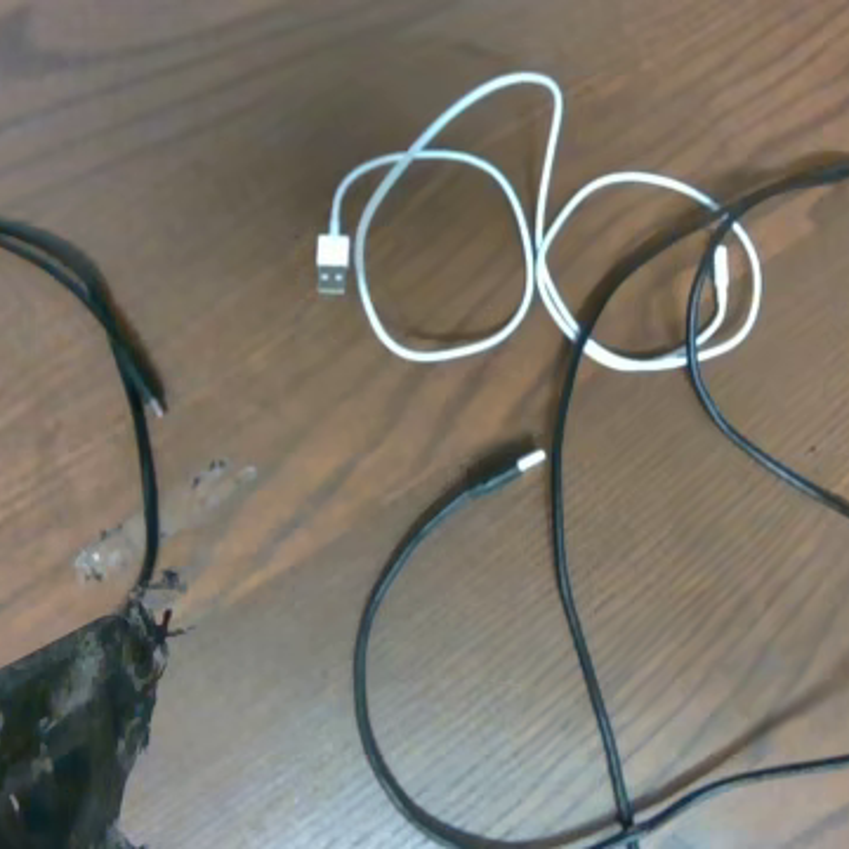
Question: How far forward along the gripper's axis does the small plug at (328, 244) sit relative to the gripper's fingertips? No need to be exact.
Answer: Roughly 0.27 m ahead of the tips.

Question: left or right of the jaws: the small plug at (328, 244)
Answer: Left, that's it.

